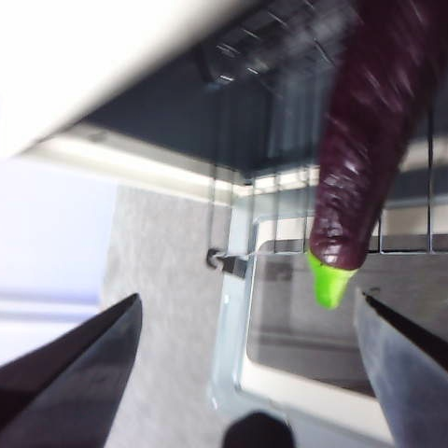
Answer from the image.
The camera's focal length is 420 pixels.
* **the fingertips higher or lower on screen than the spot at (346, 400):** Higher.
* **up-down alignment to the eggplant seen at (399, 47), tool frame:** 7.7 cm up.
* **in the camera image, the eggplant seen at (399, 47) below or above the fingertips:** Above.
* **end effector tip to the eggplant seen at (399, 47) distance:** 10.9 cm.
